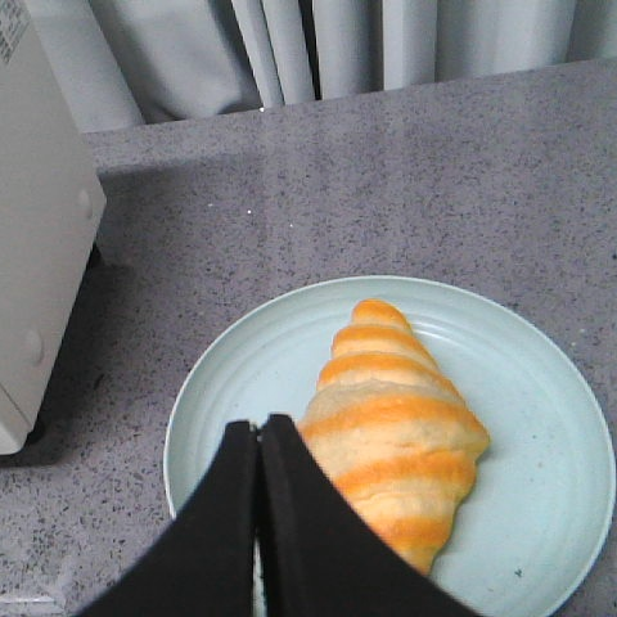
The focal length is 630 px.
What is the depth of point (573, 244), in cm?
40.2
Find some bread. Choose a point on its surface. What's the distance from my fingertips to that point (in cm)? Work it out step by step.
Where the fingertips would meet: at (265, 465), depth ≈ 11.7 cm
Bread: at (390, 429), depth ≈ 27.3 cm
Ahead = object depth − fingertip depth = 27.3 − 11.7 = 15.6 cm
Right of the fingertips ≈ 5.5 cm
Down from the fingertips ≈ 2.7 cm
Total distance = √(ahead² + right² + down²) = √(15.6² + 5.5² + 2.7²) = 16.8 cm
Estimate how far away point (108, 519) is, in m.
0.318
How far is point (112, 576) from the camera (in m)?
0.298
